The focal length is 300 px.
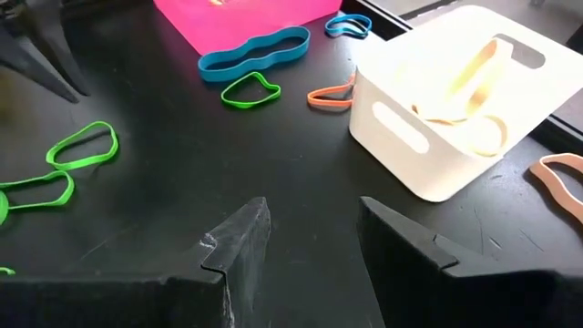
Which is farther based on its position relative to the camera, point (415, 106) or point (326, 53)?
point (326, 53)

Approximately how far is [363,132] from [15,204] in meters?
0.313

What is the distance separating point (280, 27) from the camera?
40.0 centimetres

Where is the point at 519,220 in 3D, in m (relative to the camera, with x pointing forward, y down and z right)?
(0.264, 0.053, 0.207)

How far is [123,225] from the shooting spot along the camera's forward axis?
24.3 centimetres

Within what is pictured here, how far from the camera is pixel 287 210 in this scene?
0.851ft

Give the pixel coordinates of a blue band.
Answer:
[253,52]

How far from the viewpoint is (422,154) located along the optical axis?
23.7cm

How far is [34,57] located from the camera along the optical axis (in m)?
0.217

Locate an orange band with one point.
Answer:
(330, 96)

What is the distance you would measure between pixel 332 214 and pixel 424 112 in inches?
6.05

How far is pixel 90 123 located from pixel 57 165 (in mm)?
59

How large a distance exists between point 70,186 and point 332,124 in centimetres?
25.3

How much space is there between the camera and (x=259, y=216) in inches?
3.41

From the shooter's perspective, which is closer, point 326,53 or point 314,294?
point 314,294

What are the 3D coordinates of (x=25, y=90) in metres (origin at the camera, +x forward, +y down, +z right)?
(0.329, -0.080, -0.296)

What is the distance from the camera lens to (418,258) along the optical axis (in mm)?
66

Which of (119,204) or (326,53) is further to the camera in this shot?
(326,53)

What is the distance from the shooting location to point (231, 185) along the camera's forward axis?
271 millimetres
